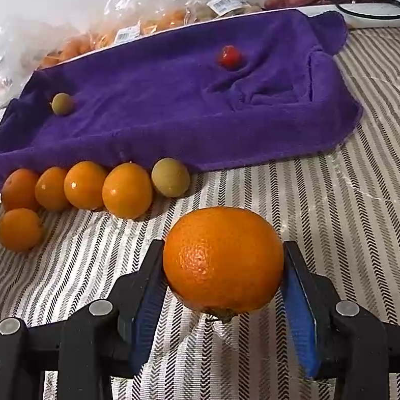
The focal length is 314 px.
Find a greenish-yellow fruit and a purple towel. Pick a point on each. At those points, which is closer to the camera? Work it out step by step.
Greenish-yellow fruit: at (170, 176), depth ~ 18.7 cm
Purple towel: at (166, 107), depth ~ 27.5 cm
Depths: 18.7 < 27.5
Answer: greenish-yellow fruit
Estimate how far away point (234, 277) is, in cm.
9.4
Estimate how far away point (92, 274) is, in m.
0.17
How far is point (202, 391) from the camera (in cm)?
10.7
